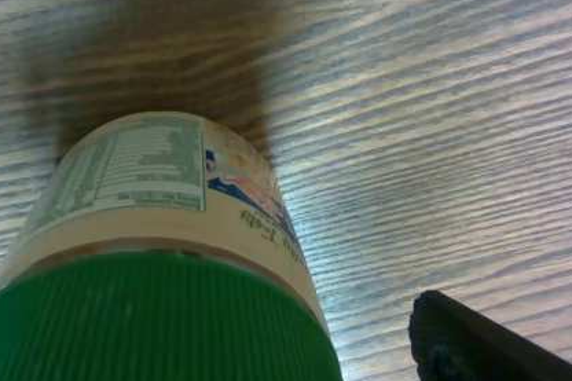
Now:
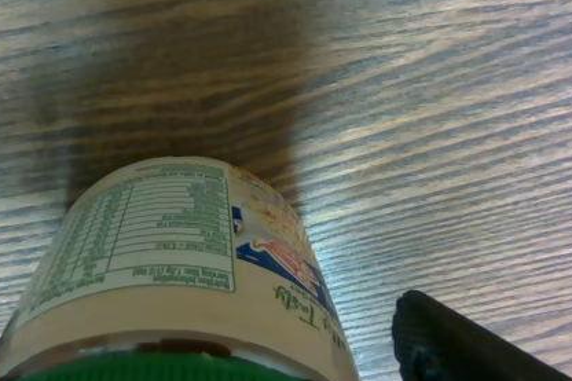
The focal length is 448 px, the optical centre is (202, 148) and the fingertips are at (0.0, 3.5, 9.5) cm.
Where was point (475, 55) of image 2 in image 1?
[425, 17]
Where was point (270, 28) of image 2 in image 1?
out of view
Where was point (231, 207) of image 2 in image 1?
[205, 150]
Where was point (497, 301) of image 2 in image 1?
[450, 246]
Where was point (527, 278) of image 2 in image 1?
[477, 223]
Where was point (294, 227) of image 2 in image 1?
[265, 173]
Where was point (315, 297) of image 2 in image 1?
[277, 223]
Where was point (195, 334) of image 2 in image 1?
[168, 242]
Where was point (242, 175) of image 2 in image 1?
[217, 127]
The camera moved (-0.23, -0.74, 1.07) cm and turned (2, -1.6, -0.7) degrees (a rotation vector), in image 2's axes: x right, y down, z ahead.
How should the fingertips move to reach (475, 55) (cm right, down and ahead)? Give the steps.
In image 1: (425, 17)
Lens distortion: small
Without the rotation = (425, 17) rotated by (-2, 1.6, 0.7) degrees = (440, 35)
Parallax in x = 440 - 475 = -35 px
Pixels from centre = 440 - 202 = 238 px
Depth = (focal length * move right - pixels from centre * move ahead) / parallax = (448 * (-0.23) - 238 * 1.07) / (-35) = (-103.04 - 254.66) / (-35) = -357.7 / (-35) = 10.2 cm
Right of the camera = (x - centre x) * depth / focal length = (475 - 202) * 10.2 / 448 = 6.2 cm
Down from the camera = (y - centre y) * depth / focal length = (55 - 148) * 10.2 / 448 = -2.1 cm
Offset = (right, down, depth) - fingertips = (6.2, -2.1, 10.2) - (0.0, 3.5, 9.5) = (6.2, -5.6, 0.7) cm
Between the fingers? no
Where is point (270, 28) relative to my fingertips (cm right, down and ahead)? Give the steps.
In image 1: out of view, so can't triangulate
Estimated depth ~ 10.0 cm
Right of the camera = (x - centre x) * depth / focal length = (270 - 202) * 10.0 / 448 = 1.5 cm
Down from the camera = (y - centre y) * depth / focal length = (28 - 148) * 10.0 / 448 = -2.7 cm
Offset = (right, down, depth) - fingertips = (1.5, -2.7, 10.0) - (0.0, 3.5, 9.5) = (1.5, -6.2, 0.5) cm
Between the fingers? no
